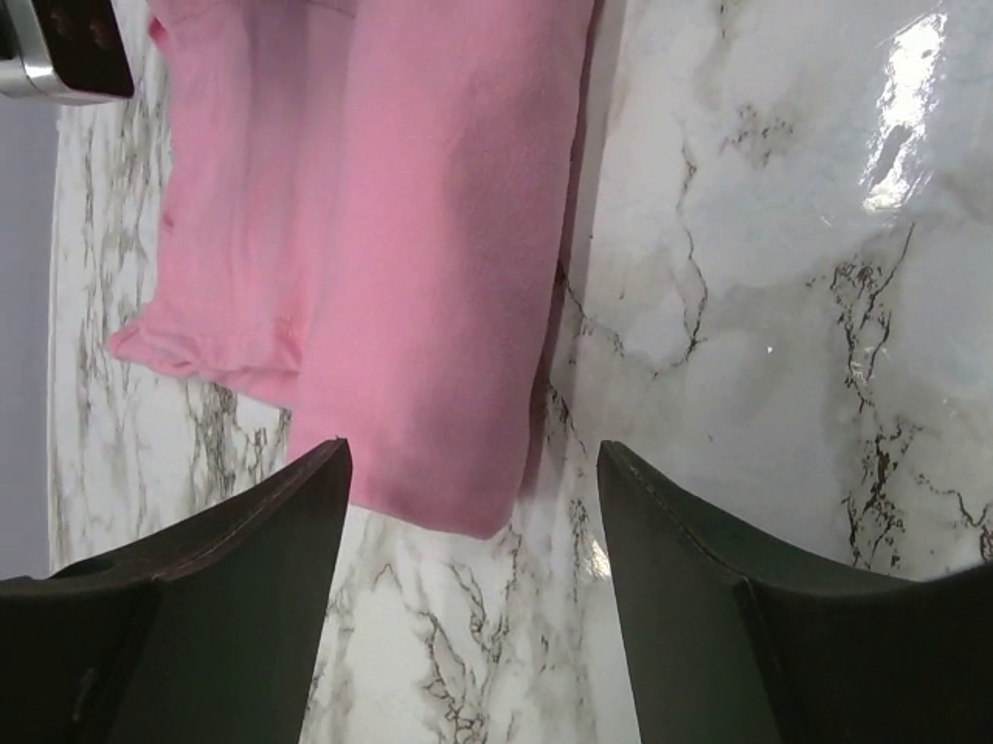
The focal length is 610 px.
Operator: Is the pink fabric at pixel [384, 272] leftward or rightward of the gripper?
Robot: left
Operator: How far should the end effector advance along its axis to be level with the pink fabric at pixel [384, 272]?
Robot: 4.5 centimetres
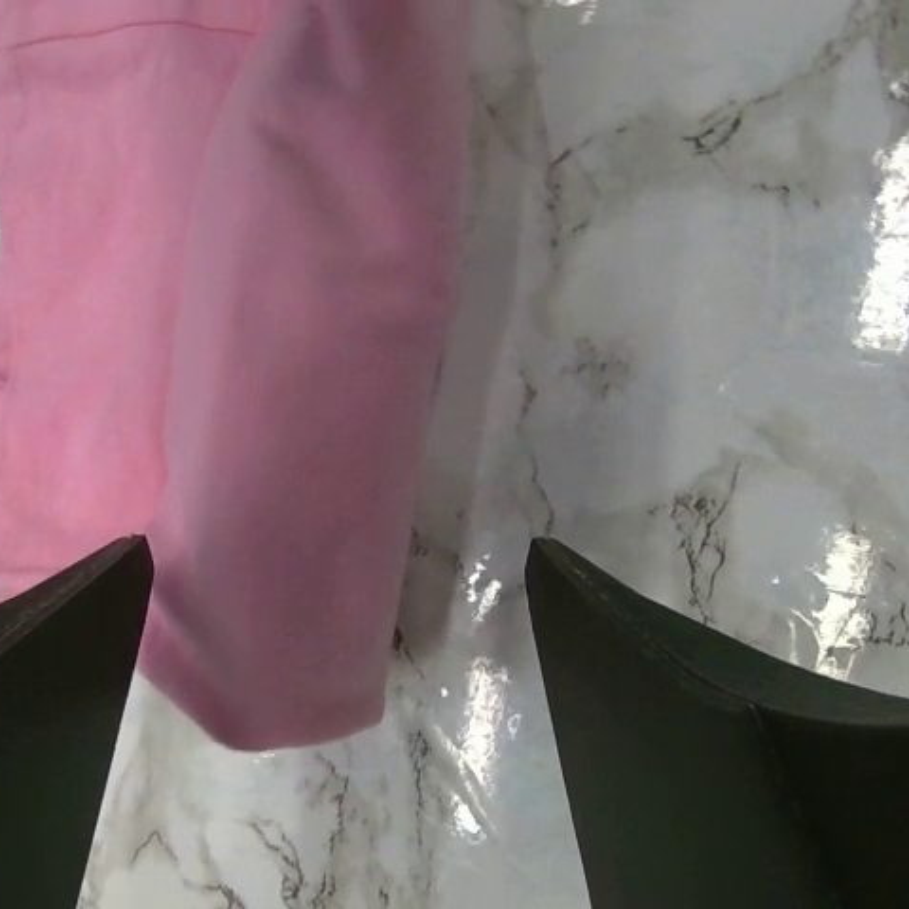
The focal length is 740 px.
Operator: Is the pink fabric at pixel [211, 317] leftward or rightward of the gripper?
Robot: left
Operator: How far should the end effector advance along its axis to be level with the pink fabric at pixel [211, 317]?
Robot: 3.7 centimetres
